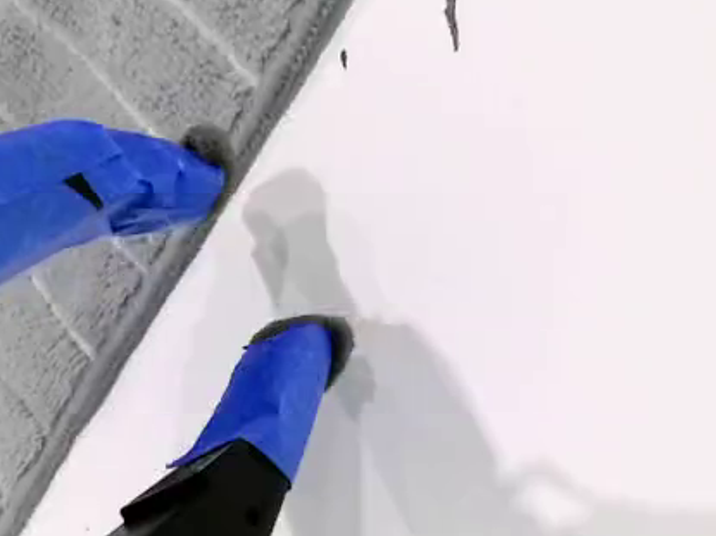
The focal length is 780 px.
[request] What is the distance between the spot at pixel <589, 81> and the spot at pixel <87, 273>, measured point to point? (Unit: m) A rough figure will do. Leave out the unit.
[reply] 0.12
[request] The spot at pixel <684, 9> — depth? (Unit: m) A rough figure will do. Leave out the unit.
[reply] 0.12
[request] What's the camera's distance to the spot at pixel <73, 45>? (Unit: m) A rough figure will do. Leave out the unit.
[reply] 0.19
[request] how far is the spot at pixel <684, 9> from the spot at pixel <582, 233> in real life
(Unit: m) A rough figure will do. Leave out the unit.
[reply] 0.04
[request] depth of the spot at pixel <290, 230>
(Unit: m) A rough figure will do. Leave out the unit.
[reply] 0.16
